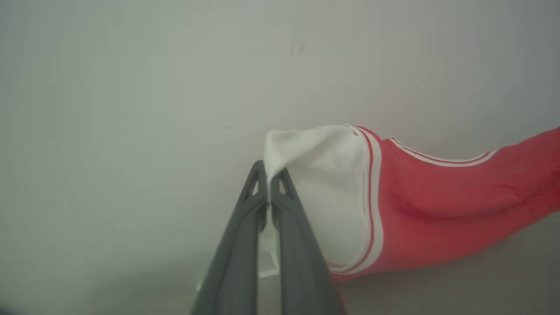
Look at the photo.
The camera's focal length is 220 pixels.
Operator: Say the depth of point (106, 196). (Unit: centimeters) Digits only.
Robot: 32.7
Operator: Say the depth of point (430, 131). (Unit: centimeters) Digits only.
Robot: 35.1
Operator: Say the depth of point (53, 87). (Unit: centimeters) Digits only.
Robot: 25.1
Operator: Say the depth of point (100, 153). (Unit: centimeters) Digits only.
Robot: 29.8
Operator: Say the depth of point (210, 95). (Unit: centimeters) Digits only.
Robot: 28.2
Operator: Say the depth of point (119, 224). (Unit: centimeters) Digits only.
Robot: 34.3
